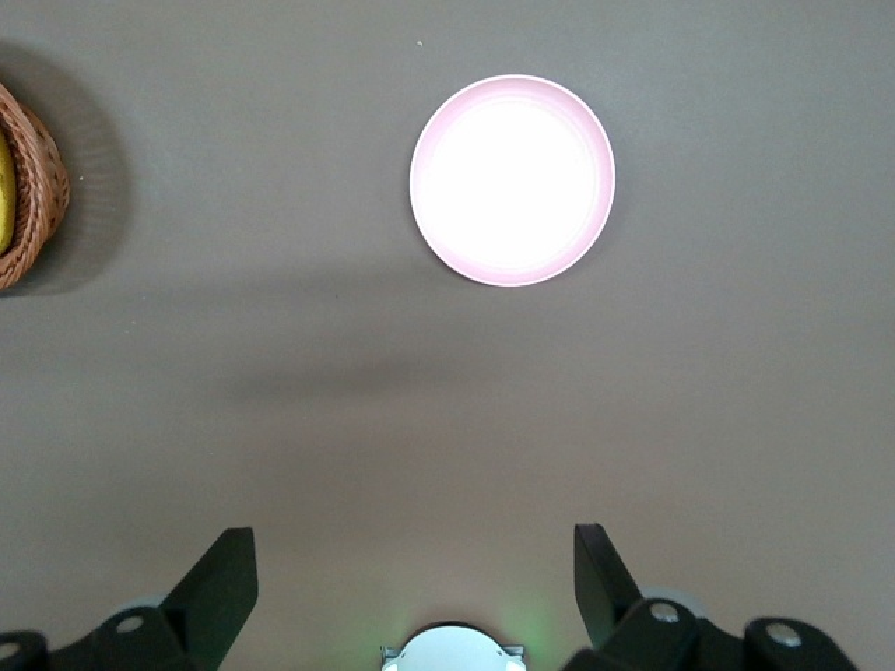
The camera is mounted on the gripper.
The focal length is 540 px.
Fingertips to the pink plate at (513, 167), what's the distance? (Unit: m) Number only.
0.438
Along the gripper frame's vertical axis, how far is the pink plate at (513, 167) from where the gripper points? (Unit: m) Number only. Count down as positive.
-0.184
